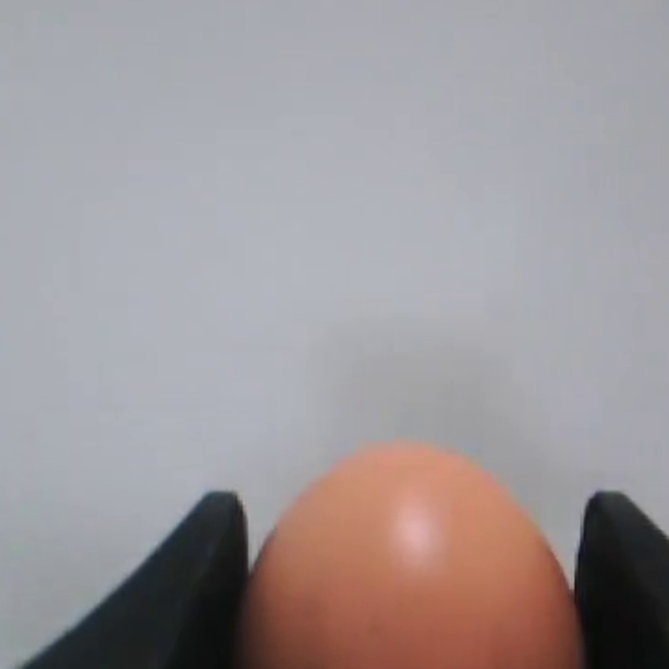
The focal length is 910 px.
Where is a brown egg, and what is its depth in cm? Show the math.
Position in the image: (410, 656)
Edge pixels: (241, 619), (577, 619)
Span in pixels = 577 - 241 = 336 px
Real span ≈ 3.8 cm
Distance from the camera = focal length × real span / span in pixels = 910 × 3.8 / 336 = 10.3 cm
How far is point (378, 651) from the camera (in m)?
0.095
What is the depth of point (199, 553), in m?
0.095
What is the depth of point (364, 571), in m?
0.099
